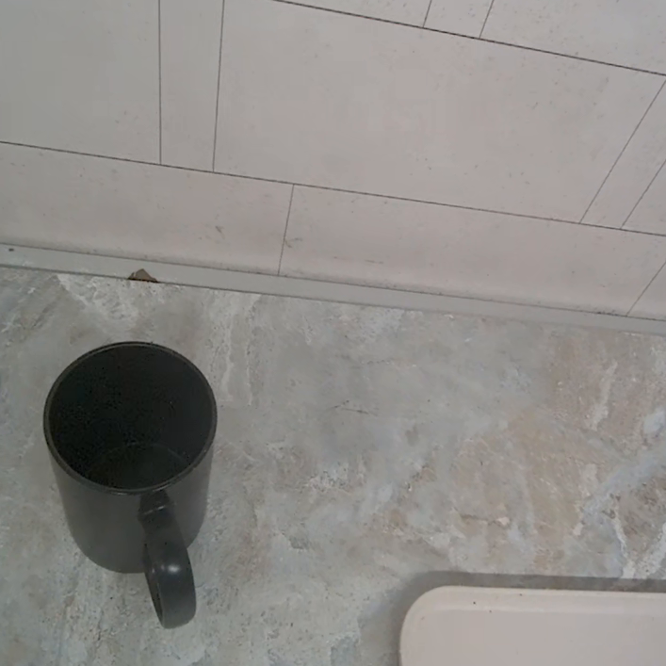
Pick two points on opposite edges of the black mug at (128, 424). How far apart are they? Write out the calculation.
Real size ≈ 11.7 cm
Opposite edges: (113, 570), (138, 342)
Size in the image = √((138 − 113)² + (570 − 342)²) = 229 px
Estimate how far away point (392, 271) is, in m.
0.55
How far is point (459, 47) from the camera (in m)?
0.40
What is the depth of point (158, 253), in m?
0.52
